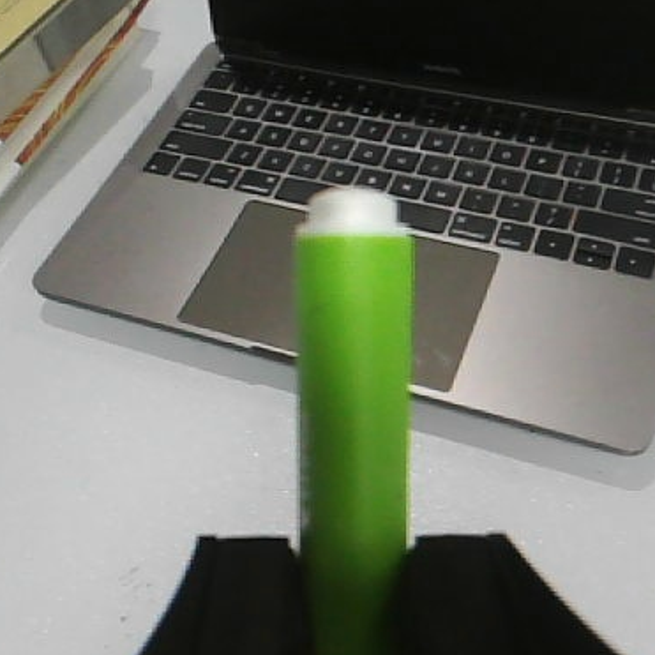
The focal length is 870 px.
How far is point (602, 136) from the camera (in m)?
0.458
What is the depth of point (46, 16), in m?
0.472
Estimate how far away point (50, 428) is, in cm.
39.8
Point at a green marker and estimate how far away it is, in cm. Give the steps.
Location: (353, 248)
Opposite edges: (302, 500), (406, 500)
Span in the image = 406 - 302 = 104 px
True span ≈ 1.3 cm
Distance = focal length × true span / span in the image = 870 × 1.3 / 104 = 10.9 cm
